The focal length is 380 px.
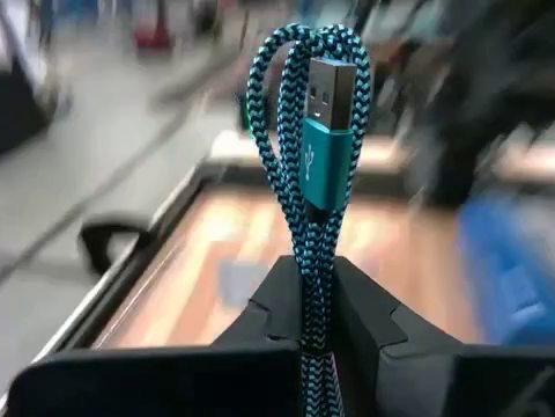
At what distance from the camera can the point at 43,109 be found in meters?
3.00

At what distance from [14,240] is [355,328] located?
214.8 centimetres

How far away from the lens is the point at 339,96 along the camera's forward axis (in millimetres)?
79

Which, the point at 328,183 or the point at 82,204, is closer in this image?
the point at 328,183

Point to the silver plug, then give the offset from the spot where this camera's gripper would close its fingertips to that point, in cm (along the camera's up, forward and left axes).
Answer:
(330, 85), offset (4.6, -2.9, 0.2)

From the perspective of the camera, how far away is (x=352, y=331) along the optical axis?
7.0 centimetres

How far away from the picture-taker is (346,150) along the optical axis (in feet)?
0.27

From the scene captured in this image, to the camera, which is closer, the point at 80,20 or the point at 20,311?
the point at 20,311

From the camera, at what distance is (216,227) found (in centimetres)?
46.1

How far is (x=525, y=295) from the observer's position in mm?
269

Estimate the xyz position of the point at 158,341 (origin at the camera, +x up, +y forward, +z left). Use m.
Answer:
(-0.116, 0.330, 0.104)

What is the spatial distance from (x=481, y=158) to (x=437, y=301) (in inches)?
7.00

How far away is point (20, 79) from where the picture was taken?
8.441ft

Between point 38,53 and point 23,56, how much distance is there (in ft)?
0.73

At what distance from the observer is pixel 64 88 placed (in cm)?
351.2

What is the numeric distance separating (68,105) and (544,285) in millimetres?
3766

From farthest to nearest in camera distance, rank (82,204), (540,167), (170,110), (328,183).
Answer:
1. (170,110)
2. (82,204)
3. (540,167)
4. (328,183)

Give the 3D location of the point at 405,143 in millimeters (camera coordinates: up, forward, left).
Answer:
(101, 572, -198)

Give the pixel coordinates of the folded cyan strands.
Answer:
[311,304]
